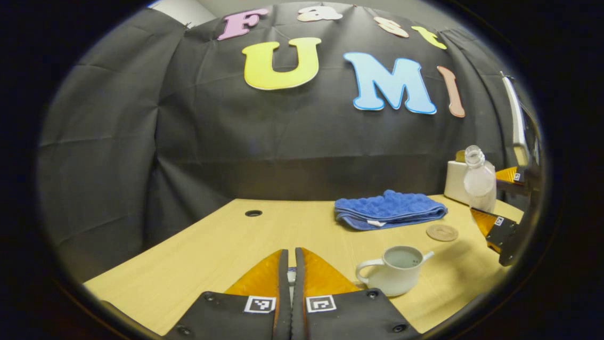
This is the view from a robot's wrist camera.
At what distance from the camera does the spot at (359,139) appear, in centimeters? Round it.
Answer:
61 centimeters
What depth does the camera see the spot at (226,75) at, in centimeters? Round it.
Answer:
59 centimeters
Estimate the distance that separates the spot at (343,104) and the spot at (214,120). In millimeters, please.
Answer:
528 millimeters
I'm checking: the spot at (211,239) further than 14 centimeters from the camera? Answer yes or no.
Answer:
Yes
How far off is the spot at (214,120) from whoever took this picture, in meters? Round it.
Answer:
0.62 meters
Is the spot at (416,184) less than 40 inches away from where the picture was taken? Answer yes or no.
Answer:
Yes
